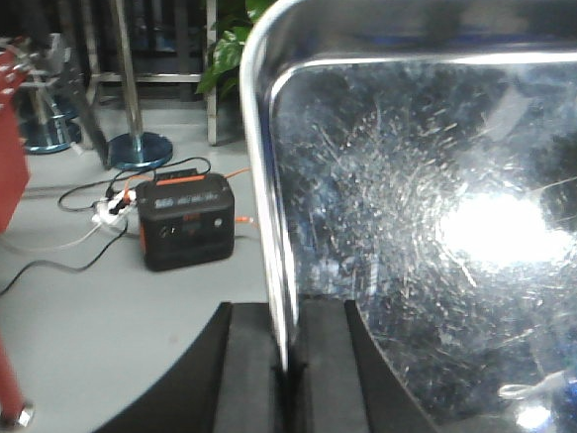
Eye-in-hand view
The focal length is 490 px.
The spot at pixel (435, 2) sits 15.5cm from the camera.
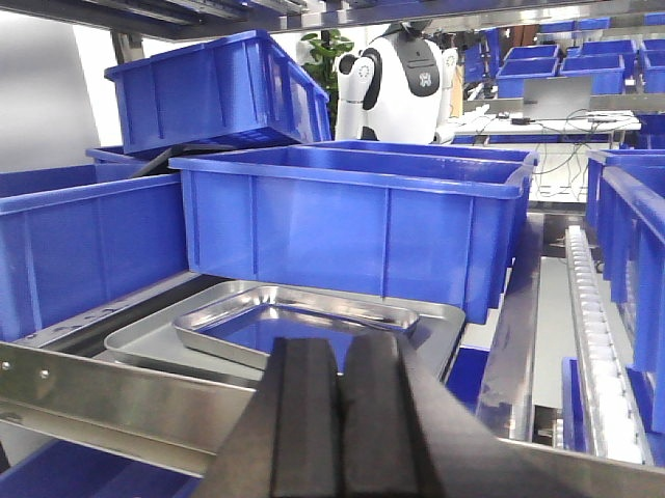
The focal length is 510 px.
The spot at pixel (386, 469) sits 7.8cm from the camera.
